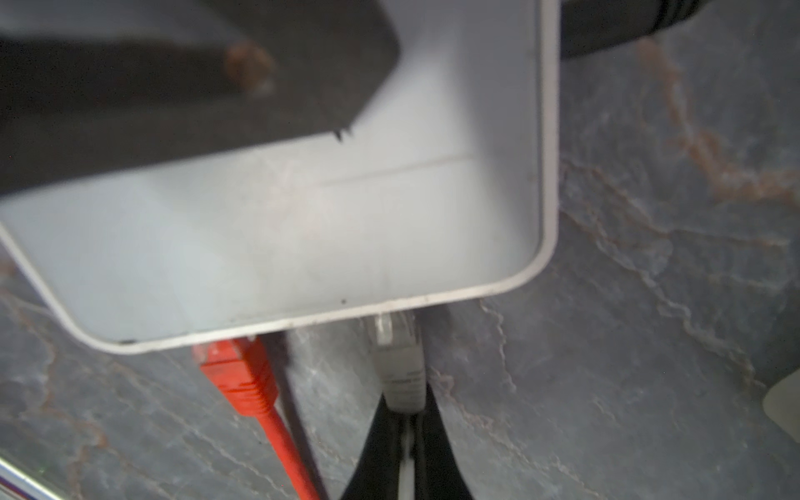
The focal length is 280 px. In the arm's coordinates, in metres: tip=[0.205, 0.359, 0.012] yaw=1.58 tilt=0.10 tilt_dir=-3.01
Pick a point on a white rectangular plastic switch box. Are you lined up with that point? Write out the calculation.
White rectangular plastic switch box: pixel (303, 225)
Where the gripper would land: (401, 394)
Gap right in the image ≈ -0.017 m
Gap up in the image ≈ 0.064 m
Image right, in the arm's axes = (cos(yaw), sin(yaw)) = (cos(1.58), sin(1.58)) = (-0.009, 1.000)
Image up, in the arm's axes = (-sin(yaw), cos(yaw)) = (-1.000, -0.009)
Move = gap right × image right + gap up × image up = -0.017 × (-0.009, 1.000) + 0.064 × (-1.000, -0.009) = (-0.064, -0.018) m
Target = tip + move = (0.205, 0.359) + (-0.064, -0.018) = (0.141, 0.341) m
Length of the move = √((-0.064)² + (-0.018)²) = 0.066 m
Lined up (within 0.02 m)? 0.066 ≥ 0.02, so no
